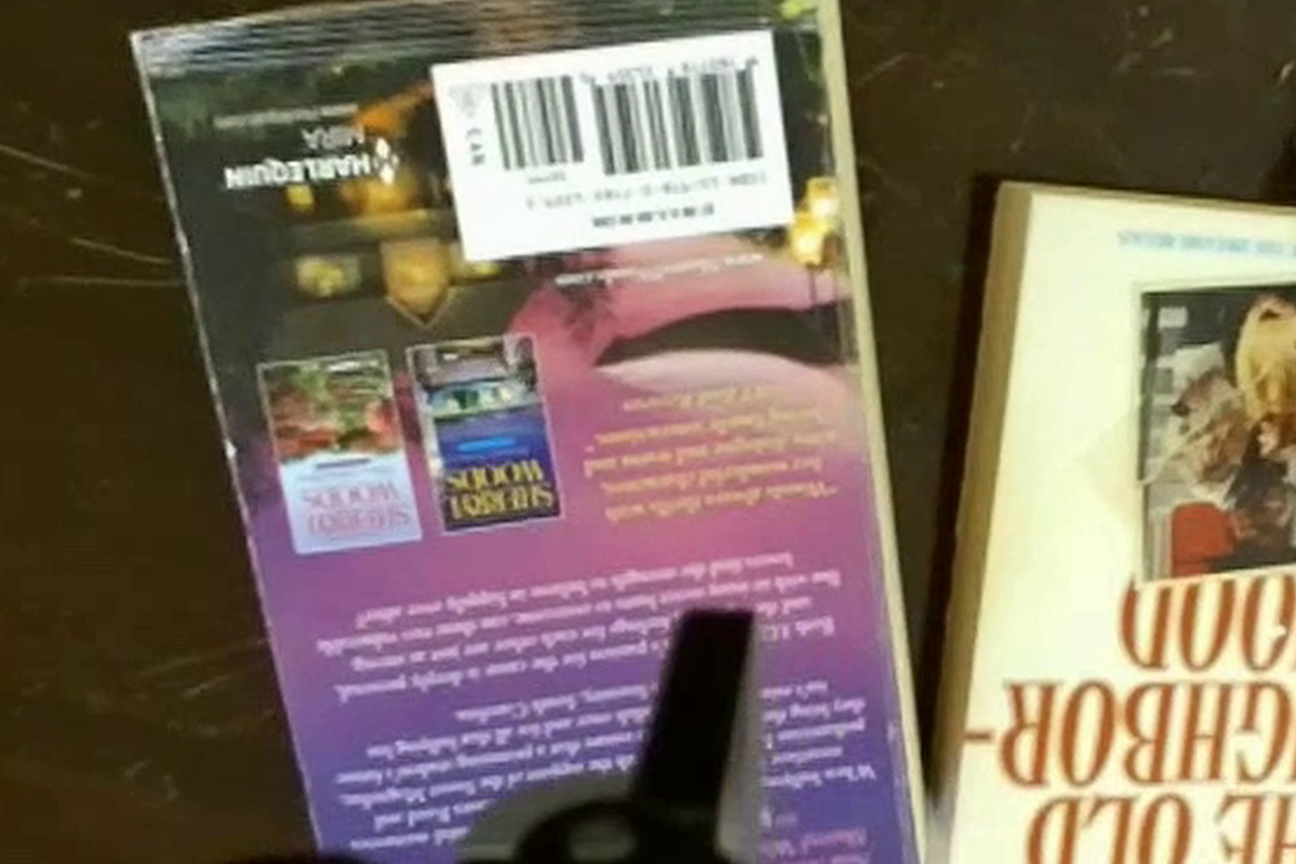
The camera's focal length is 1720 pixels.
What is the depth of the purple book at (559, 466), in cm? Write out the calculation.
Real size: about 10.8 cm
Endpoints: (238, 500), (881, 432)
Apparent size = sqrt((881 - 238)^2 + (500 - 432)^2) = 647 px
Depth = focal length * real size / apparent size = 1720 * 10.8 / 647 = 28.7 cm
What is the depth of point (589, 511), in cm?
29.4
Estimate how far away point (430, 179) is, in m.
0.27
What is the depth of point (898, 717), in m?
0.31
